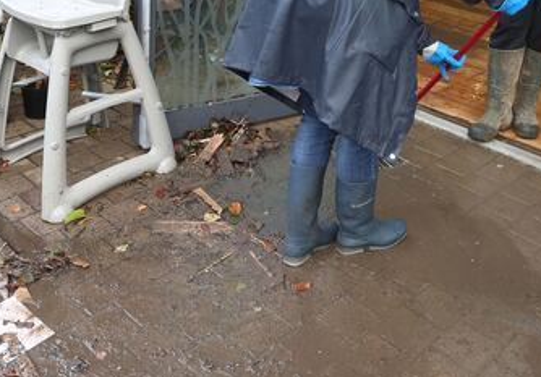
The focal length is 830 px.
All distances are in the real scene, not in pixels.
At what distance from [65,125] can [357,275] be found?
1.31 m

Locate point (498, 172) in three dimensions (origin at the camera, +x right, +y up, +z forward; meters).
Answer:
(1.10, 0.08, 3.90)

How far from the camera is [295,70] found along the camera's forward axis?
275cm

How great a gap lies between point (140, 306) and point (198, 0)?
5.53 ft

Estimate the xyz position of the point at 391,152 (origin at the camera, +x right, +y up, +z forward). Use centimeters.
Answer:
(42, 12, 285)

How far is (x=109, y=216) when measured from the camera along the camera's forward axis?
3.52m

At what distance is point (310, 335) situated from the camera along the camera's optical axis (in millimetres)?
2802

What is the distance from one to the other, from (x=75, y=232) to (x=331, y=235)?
1005mm

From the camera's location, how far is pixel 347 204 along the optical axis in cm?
314

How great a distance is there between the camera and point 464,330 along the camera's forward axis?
282cm

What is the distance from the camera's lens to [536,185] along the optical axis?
12.4ft

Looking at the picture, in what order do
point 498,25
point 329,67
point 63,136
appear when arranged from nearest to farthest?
point 329,67
point 63,136
point 498,25

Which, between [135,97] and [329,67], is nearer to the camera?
[329,67]

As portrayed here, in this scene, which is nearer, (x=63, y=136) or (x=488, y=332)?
(x=488, y=332)

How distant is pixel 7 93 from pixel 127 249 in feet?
3.35

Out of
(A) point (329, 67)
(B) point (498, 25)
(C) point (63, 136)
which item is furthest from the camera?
(B) point (498, 25)

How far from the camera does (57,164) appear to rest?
343 cm

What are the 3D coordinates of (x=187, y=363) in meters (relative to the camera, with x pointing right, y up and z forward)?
(-0.25, -0.54, 2.69)

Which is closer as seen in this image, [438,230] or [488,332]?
[488,332]

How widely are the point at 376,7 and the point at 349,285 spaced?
1036mm

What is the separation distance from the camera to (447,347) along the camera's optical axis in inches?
108

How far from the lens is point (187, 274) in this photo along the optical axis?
3134mm

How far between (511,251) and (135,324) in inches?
58.2
